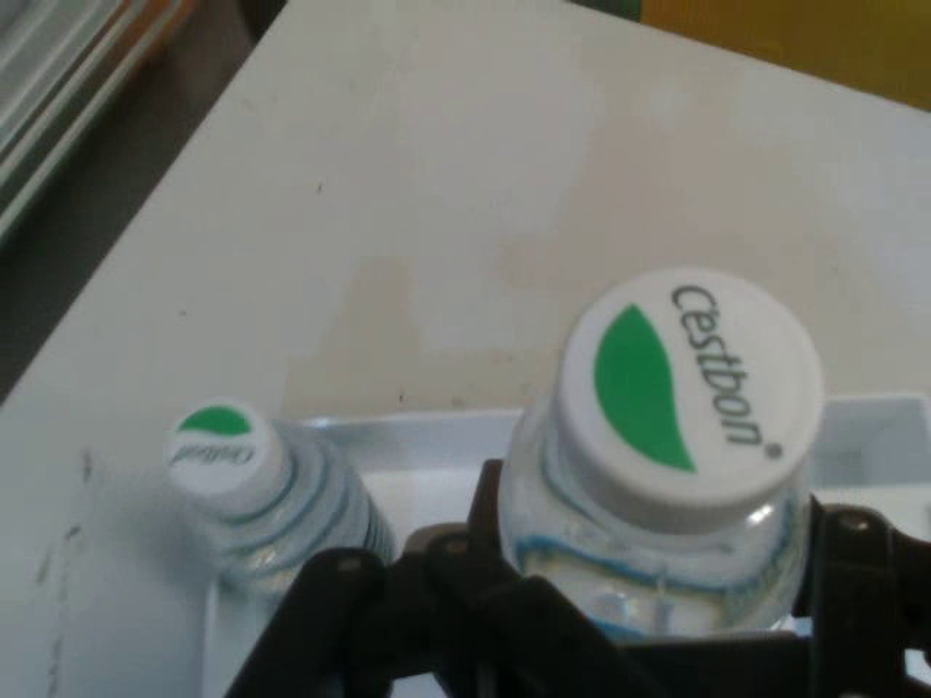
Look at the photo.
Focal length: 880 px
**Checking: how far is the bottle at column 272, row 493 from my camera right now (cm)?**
The depth is 28cm.

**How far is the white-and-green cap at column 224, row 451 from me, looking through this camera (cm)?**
Around 26cm.

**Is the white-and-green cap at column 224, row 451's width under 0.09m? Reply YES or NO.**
YES

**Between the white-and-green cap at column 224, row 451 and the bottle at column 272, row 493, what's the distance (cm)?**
Best guess: 3cm.

